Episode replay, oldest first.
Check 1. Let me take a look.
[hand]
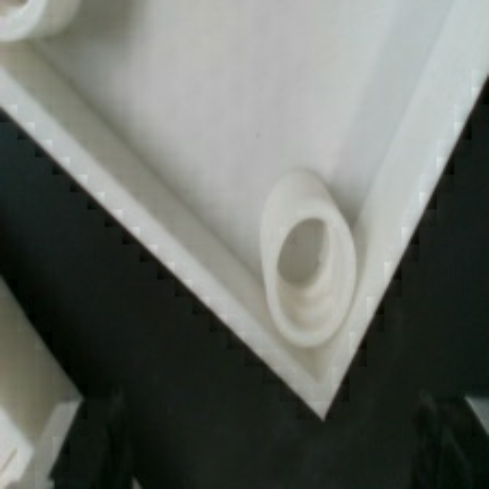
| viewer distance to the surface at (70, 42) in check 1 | 128 millimeters. |
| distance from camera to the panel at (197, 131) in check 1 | 137 millimeters. |
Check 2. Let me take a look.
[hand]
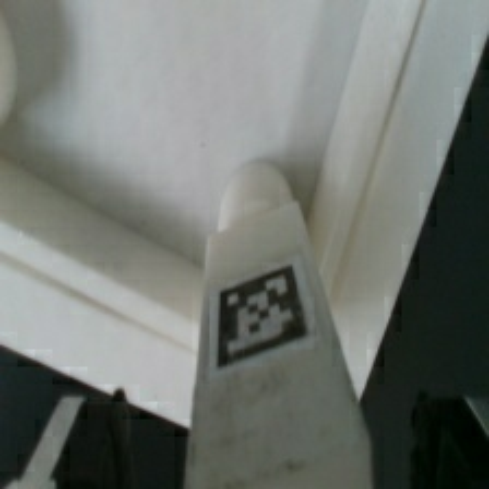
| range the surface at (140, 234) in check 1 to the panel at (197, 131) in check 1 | 35 millimeters. |
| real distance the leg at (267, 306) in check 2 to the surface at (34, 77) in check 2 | 109 millimeters. |
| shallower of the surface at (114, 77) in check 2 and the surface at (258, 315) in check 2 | The surface at (258, 315) in check 2. |
